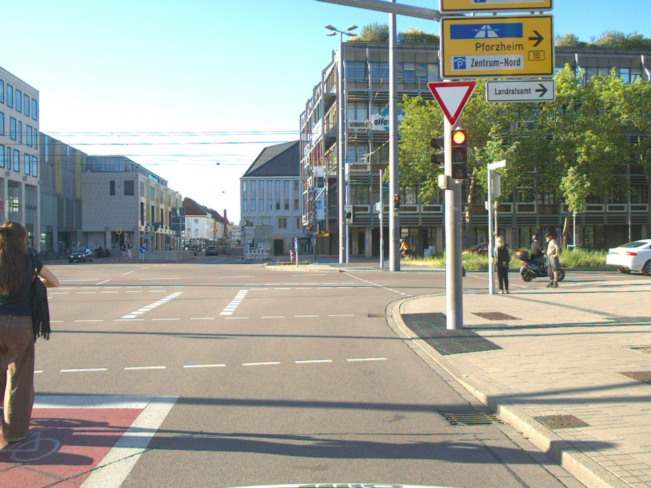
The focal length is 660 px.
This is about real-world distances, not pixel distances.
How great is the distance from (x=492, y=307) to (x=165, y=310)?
7.14 meters

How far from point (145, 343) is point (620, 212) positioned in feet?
230

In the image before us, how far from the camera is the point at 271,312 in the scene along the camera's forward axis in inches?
546

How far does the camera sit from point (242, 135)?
34.0 m

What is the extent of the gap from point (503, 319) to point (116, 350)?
7.19m

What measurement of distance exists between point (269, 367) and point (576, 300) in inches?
401

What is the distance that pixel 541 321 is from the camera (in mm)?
12101

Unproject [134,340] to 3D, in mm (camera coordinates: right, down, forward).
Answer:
(-2864, 1388, 9811)

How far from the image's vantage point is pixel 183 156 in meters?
33.3

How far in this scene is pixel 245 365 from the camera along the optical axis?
318 inches

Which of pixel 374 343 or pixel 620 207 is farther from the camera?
pixel 620 207

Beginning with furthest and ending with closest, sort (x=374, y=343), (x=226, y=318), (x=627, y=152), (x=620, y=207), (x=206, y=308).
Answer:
(x=620, y=207)
(x=627, y=152)
(x=206, y=308)
(x=226, y=318)
(x=374, y=343)

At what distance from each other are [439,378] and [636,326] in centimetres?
503

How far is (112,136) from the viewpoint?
109 feet

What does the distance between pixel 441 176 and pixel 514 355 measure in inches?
2197

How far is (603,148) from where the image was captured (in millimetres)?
54419

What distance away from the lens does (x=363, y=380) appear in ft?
24.0

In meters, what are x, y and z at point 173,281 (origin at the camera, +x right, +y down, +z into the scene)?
(-5.61, 1.31, 24.13)

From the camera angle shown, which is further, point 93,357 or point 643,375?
point 93,357

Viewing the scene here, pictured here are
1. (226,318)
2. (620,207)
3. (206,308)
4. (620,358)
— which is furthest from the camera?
(620,207)

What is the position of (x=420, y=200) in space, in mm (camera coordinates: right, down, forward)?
(10675, -4620, 73649)

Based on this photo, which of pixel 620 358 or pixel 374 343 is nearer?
pixel 620 358

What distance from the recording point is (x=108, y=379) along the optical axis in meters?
7.18
